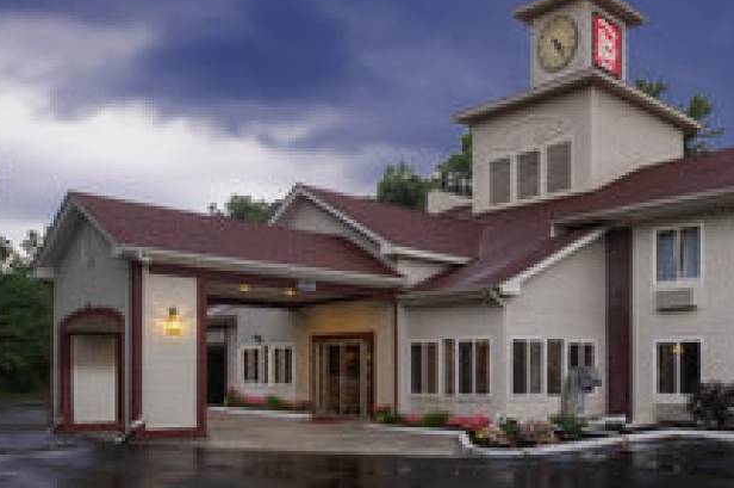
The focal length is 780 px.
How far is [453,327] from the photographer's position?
67.4 feet

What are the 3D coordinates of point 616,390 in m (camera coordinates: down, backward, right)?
(3.98, -21.33, 6.76)

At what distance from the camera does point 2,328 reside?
4288 centimetres

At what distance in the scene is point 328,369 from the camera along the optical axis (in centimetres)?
2450

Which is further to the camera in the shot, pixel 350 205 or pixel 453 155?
pixel 453 155

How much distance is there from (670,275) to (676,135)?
10355mm

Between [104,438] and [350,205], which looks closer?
[104,438]

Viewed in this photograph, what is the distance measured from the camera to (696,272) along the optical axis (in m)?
20.1

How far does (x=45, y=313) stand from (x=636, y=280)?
36572 mm

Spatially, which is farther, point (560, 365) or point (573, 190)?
point (573, 190)

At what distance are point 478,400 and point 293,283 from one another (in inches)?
217

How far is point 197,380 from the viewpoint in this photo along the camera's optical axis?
18.3 m

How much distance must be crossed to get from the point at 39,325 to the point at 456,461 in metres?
36.8

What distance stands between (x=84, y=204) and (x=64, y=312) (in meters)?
3.47

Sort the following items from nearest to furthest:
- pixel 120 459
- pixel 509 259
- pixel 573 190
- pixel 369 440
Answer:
pixel 120 459
pixel 369 440
pixel 509 259
pixel 573 190

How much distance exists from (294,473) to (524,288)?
8.92 m

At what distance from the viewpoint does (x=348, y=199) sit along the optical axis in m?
25.5

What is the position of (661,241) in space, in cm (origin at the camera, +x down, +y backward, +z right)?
(-6, -2098, 784)

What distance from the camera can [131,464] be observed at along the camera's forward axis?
541 inches

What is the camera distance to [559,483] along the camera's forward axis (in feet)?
39.0

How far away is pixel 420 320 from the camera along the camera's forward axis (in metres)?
21.6

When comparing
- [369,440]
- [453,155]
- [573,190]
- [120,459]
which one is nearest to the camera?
[120,459]

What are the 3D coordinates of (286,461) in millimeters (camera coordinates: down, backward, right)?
(4087, -14589, -1521)
